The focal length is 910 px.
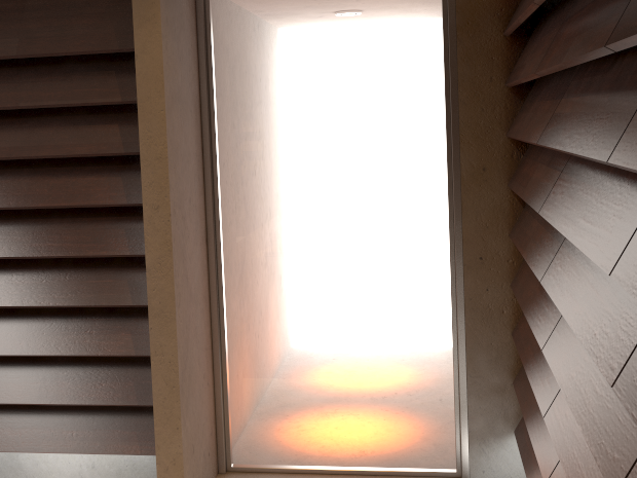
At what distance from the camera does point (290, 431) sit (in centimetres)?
375

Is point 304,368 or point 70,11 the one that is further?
point 304,368

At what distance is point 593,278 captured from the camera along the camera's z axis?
204cm

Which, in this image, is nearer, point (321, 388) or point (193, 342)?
point (193, 342)

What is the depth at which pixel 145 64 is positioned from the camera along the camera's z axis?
121 inches

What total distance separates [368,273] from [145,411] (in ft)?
3.33

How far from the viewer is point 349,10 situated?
3.50 meters

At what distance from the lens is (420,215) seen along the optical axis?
357 cm

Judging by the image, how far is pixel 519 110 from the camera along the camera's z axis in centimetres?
345

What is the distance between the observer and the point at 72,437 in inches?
138

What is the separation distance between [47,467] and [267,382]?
955 millimetres

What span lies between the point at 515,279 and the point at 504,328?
0.21m

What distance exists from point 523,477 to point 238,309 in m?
1.28

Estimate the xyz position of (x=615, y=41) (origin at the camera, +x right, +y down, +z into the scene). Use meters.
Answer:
(0.46, -0.30, 1.42)

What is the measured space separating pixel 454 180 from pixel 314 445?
47.6 inches

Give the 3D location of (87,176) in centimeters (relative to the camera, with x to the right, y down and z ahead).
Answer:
(-87, -24, 340)

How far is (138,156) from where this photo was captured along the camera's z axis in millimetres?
3406

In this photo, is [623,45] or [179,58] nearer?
[623,45]

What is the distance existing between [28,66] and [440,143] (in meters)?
1.61

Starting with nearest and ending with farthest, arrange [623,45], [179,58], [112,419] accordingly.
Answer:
1. [623,45]
2. [179,58]
3. [112,419]

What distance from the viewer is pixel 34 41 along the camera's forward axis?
3.32 meters

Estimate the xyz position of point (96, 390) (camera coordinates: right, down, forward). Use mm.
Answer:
(-849, 575, 3475)

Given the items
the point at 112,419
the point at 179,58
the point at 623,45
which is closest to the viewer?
the point at 623,45
